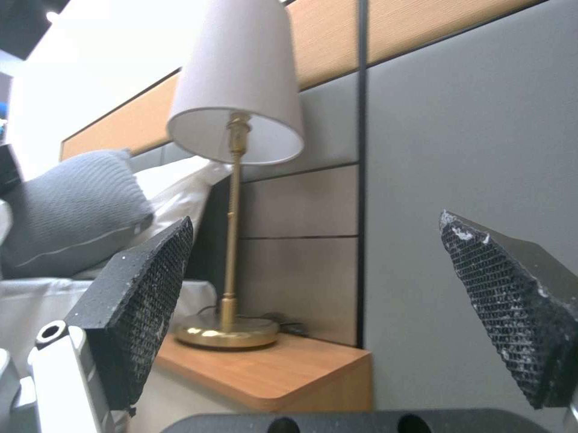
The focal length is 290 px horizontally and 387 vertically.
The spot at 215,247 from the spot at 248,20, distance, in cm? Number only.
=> 45.6
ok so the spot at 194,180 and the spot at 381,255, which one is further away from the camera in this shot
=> spot at 194,180
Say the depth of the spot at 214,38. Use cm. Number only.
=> 57.1
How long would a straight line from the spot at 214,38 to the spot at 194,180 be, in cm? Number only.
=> 33.6
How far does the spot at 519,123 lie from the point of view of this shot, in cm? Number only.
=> 48.0
